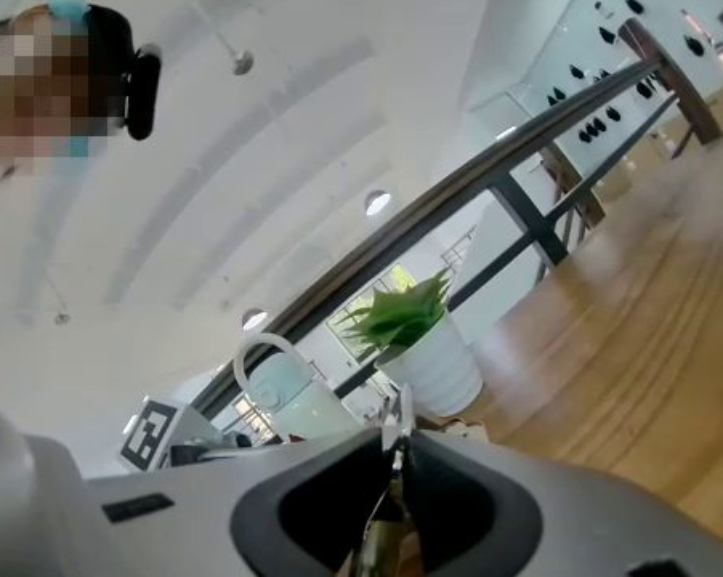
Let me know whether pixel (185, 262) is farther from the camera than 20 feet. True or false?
false
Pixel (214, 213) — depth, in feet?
11.9
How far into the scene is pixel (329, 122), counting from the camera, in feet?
11.7
